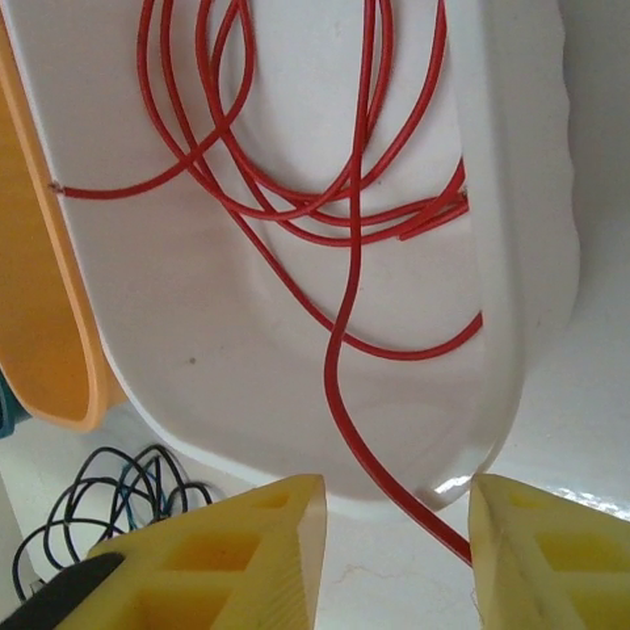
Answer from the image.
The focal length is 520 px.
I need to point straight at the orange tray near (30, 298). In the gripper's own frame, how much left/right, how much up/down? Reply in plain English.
The alignment correction needed for the orange tray near (30, 298) in gripper coordinates is 21.0cm left and 5.1cm down.
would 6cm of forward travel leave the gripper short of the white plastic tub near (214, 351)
yes
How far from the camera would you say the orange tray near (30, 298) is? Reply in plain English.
The camera sees the orange tray at a depth of 29.2cm.
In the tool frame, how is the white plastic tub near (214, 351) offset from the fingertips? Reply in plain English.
Measured from the fingertips in gripper coordinates, the white plastic tub near (214, 351) lies 7.0cm left, 2.9cm down and 10.0cm forward.
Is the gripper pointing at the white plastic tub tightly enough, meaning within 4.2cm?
no
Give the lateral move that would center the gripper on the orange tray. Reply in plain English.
The off-center distance of the orange tray from the gripper centerline is 21.0cm left.
